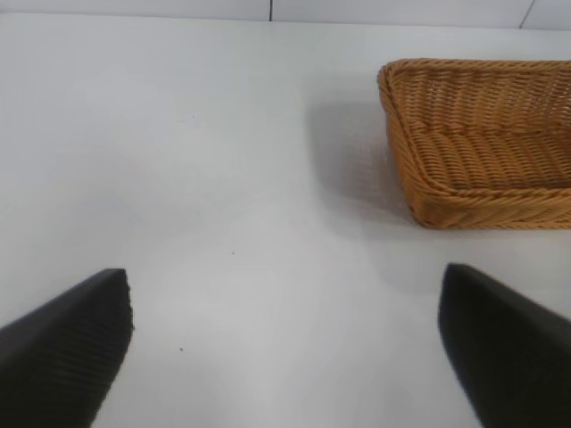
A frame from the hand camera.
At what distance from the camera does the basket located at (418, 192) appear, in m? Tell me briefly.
From the viewpoint of this photo, the basket located at (418, 192) is 0.399 meters away.
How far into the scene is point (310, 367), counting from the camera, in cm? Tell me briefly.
Point (310, 367) is at a depth of 36.7 centimeters.
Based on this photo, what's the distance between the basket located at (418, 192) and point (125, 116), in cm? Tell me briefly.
Going straight from the basket located at (418, 192) to point (125, 116) covers 33.9 centimeters.
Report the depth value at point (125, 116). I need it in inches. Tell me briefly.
Seen from the camera, point (125, 116) lies at a depth of 20.9 inches.
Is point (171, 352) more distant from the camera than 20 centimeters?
Yes.
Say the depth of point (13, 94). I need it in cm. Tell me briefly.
The estimated depth of point (13, 94) from the camera is 53.6 centimeters.
